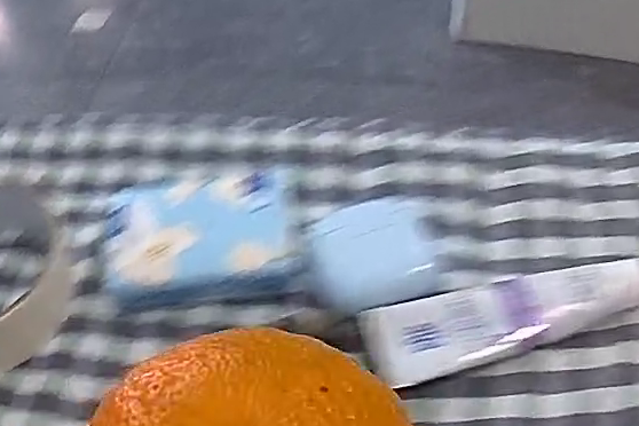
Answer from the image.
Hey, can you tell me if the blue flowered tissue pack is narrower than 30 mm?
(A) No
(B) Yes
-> A
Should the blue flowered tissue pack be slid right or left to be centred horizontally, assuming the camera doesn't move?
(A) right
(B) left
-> A
